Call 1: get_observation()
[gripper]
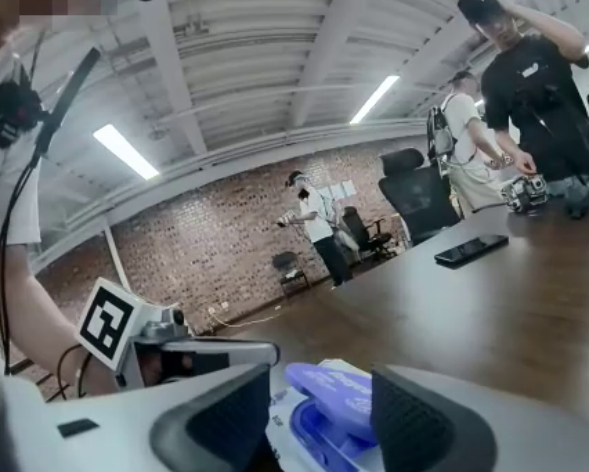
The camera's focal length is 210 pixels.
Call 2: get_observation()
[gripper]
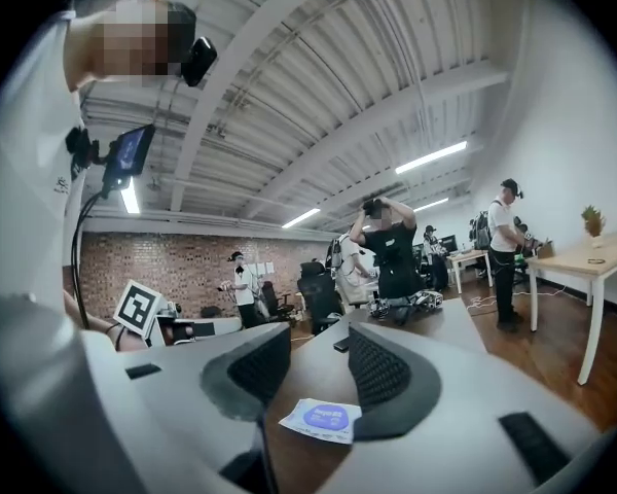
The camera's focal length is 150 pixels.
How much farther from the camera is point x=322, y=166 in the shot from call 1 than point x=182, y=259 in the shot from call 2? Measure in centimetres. 126 cm.
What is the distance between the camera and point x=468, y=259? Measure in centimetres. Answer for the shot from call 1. 34 cm.
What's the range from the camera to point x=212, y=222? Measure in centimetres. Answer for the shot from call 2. 334 cm.
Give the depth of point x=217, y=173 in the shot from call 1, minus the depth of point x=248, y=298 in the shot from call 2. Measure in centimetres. 106 cm.
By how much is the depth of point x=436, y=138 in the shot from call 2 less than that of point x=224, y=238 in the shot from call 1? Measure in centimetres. 155 cm.
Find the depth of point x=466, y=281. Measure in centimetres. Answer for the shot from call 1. 27 cm.
